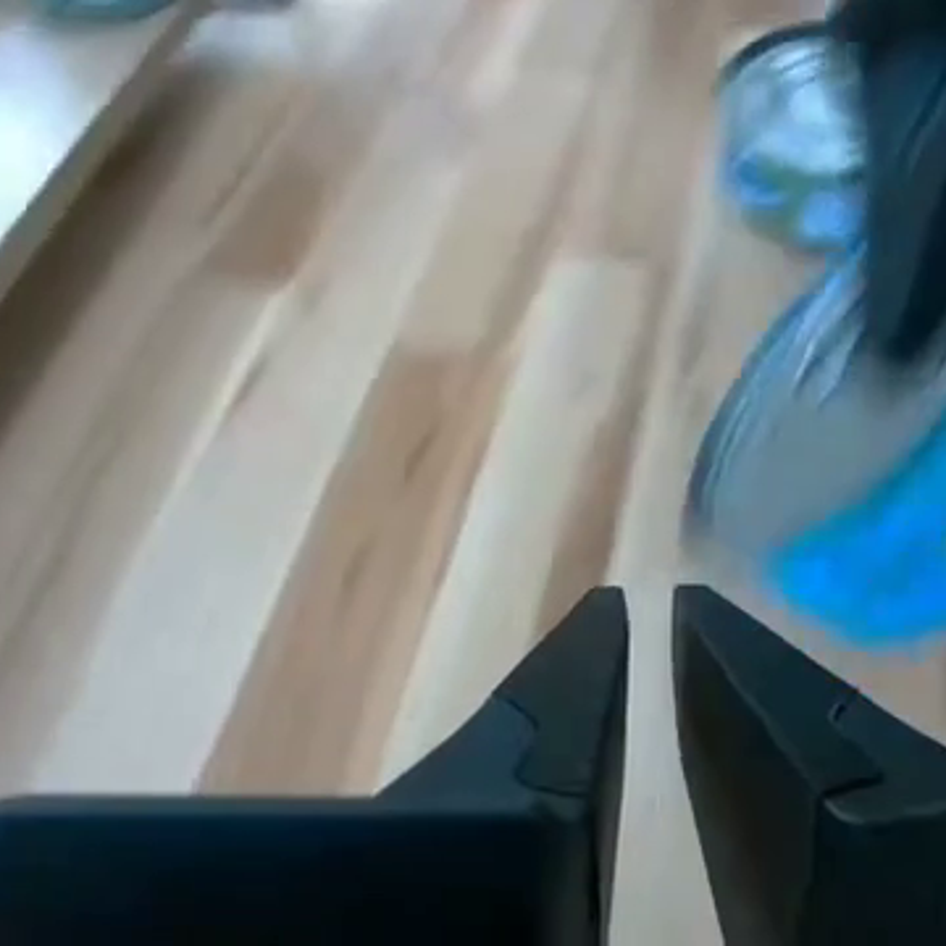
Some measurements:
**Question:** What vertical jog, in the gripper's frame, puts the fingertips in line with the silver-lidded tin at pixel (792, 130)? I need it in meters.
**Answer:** up 0.069 meters

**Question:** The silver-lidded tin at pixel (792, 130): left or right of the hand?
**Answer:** right

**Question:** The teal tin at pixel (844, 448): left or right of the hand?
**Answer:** right

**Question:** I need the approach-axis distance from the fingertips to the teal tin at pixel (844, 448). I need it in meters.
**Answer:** 0.043 meters

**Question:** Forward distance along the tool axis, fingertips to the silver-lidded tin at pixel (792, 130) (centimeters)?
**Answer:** 20.3 centimeters

